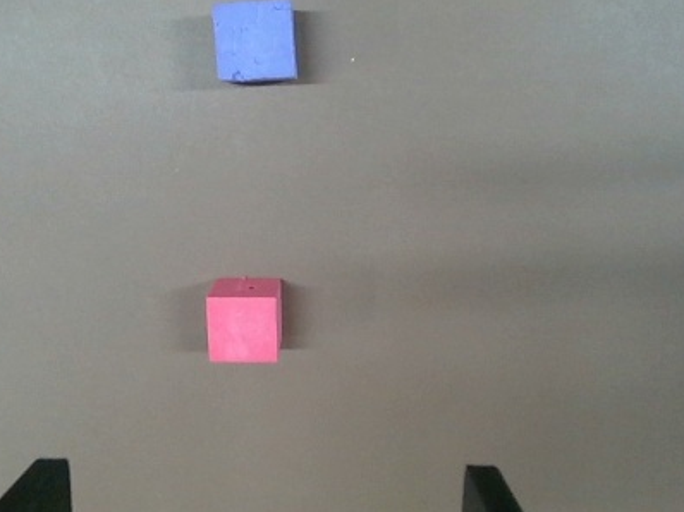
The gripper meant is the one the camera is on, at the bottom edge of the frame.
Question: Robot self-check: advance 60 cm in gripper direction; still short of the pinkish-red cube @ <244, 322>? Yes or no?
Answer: No.

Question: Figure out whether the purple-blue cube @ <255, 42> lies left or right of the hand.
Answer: Left.

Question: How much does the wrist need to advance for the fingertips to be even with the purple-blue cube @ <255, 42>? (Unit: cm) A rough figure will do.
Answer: 37 cm.

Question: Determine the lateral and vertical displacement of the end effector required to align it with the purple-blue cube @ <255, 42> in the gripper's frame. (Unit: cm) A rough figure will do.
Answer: Left by 3 cm, then up by 19 cm.

